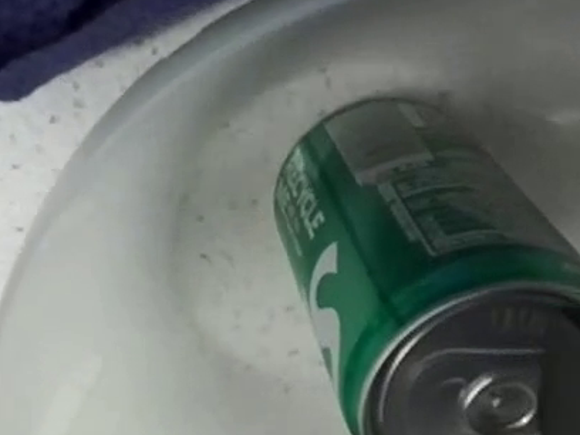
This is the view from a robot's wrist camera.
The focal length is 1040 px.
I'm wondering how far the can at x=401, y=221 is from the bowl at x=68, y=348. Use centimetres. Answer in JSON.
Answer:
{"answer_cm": 9.9}
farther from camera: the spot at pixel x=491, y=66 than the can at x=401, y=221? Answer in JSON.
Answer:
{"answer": true}
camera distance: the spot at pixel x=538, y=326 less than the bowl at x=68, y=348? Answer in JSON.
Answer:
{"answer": true}
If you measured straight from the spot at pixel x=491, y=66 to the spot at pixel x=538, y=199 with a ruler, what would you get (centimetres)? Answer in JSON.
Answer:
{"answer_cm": 4.5}
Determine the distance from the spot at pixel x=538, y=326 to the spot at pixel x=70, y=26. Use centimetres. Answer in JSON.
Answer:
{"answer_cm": 12.7}
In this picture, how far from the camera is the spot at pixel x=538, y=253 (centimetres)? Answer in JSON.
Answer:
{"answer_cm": 20.9}
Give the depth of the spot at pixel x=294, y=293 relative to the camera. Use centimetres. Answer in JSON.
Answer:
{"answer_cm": 31.8}
